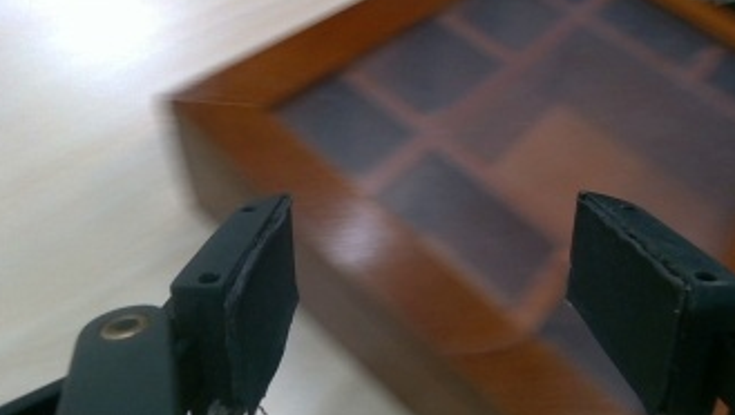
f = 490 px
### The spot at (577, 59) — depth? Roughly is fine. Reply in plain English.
In this image, the depth of the spot at (577, 59) is roughly 23 cm.

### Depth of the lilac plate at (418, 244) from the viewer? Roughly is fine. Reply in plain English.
I can't answer that: there isn't a lilac plate in the photo.

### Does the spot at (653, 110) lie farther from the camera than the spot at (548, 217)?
yes

